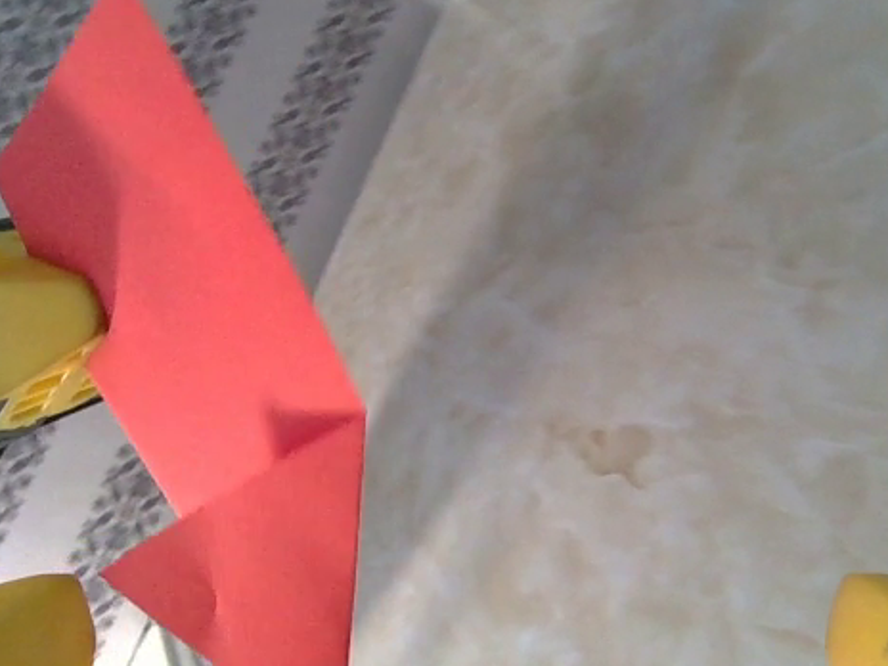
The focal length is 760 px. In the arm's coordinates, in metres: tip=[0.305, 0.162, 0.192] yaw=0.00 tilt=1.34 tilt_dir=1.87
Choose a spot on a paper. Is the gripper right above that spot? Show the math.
Paper: pixel (217, 364)
Going straight down, the gripper lands: below the image
Offset right in the image ≈ -0.063 m
Offset up in the image ≈ 0.073 m
Image right, in the arm's axes = (cos(yaw), sin(yaw)) = (cos(0.00), sin(0.00)) = (1.000, 0.000)
Image up, in the arm's axes = (-sin(yaw), cos(yaw)) = (0.000, 1.000)
Move = offset right × image right + offset up × image up = -0.063 × (1.000, 0.000) + 0.073 × (0.000, 1.000) = (-0.063, 0.073) m
New position = tip + move = (0.305, 0.162) + (-0.063, 0.073) = (0.242, 0.235) m
Distance to move = √((-0.063)² + 0.073²) = 0.096 m
Lined up (within 0.02 m)? 0.096 ≥ 0.02, so no
